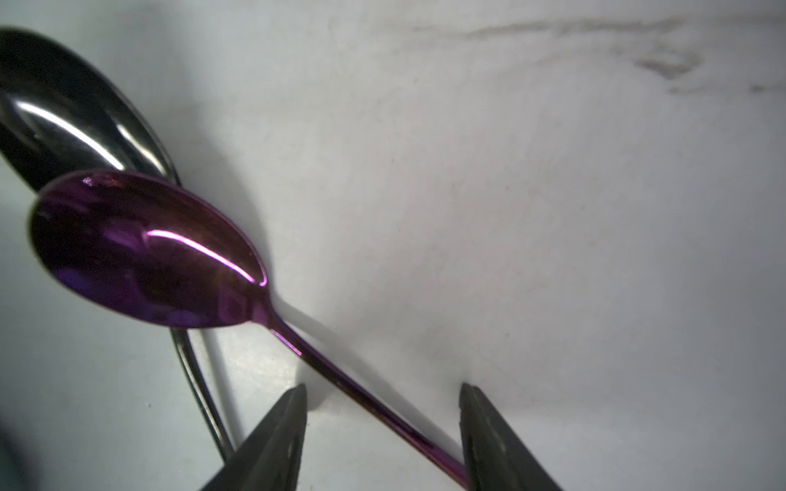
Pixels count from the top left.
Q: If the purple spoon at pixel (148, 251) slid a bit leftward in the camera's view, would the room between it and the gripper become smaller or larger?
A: Larger
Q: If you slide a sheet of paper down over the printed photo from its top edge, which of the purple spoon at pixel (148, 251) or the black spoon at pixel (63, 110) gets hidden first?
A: The black spoon
